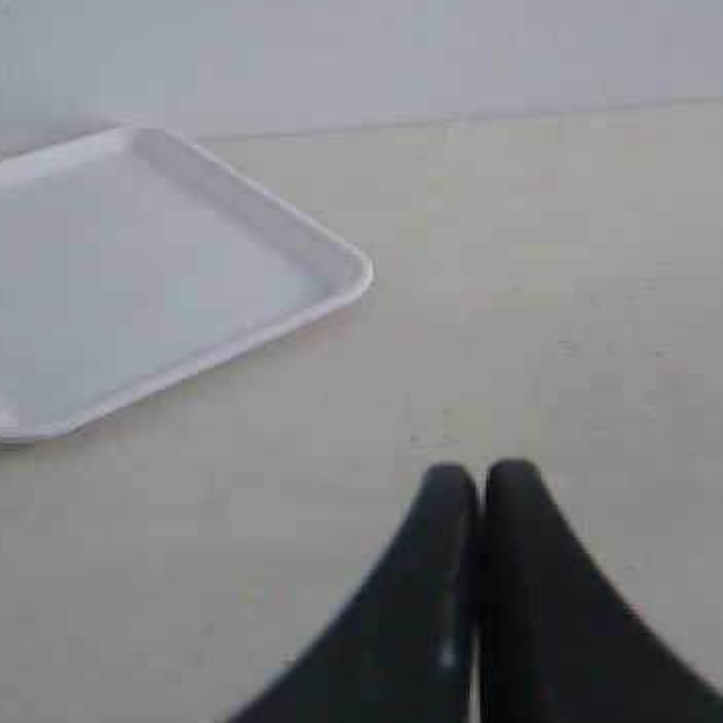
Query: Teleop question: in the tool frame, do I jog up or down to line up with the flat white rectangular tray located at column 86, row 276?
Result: down
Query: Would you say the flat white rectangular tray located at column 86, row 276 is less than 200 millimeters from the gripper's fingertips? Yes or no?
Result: no
